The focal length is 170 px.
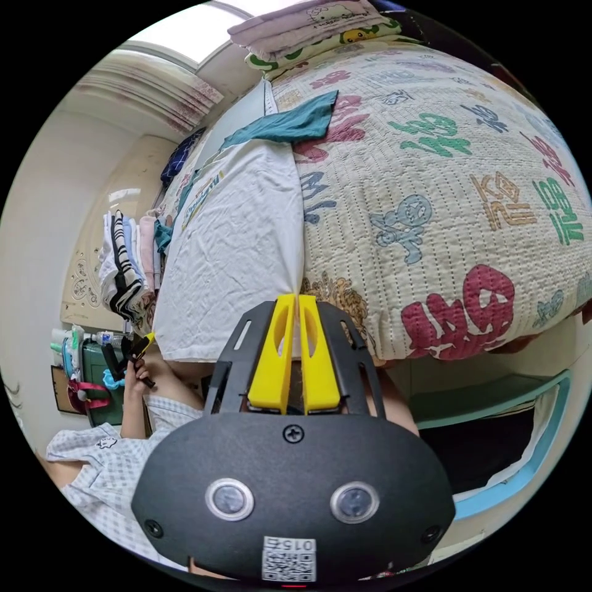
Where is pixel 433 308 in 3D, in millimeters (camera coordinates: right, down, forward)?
(153, 9, 155)

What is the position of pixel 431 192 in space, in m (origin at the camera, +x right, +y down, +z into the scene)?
(0.171, -0.135, 0.151)

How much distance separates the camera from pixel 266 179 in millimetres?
300

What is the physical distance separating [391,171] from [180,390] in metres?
0.84

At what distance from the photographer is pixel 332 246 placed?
0.22 m

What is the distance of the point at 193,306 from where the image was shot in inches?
14.71

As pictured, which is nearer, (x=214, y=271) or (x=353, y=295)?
(x=353, y=295)

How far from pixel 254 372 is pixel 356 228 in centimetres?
20.1

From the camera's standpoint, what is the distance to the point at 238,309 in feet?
0.93

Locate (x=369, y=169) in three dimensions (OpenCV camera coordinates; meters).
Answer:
(0.111, -0.193, 0.200)

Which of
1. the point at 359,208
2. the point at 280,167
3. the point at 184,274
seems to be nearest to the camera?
the point at 359,208

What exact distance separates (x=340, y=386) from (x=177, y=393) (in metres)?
0.69

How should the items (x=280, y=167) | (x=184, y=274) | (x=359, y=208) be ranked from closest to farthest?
(x=359, y=208) → (x=280, y=167) → (x=184, y=274)

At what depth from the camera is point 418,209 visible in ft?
0.53

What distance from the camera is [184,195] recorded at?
25.08 inches

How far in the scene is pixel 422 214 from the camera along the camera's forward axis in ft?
0.52

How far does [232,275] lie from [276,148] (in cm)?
32.3

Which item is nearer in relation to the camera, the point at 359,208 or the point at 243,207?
the point at 359,208

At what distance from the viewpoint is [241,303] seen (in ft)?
0.92

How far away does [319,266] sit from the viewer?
22.8 centimetres

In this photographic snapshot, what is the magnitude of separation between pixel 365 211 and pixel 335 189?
0.225 feet

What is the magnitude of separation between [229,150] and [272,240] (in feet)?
1.63

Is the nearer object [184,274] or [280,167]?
[280,167]
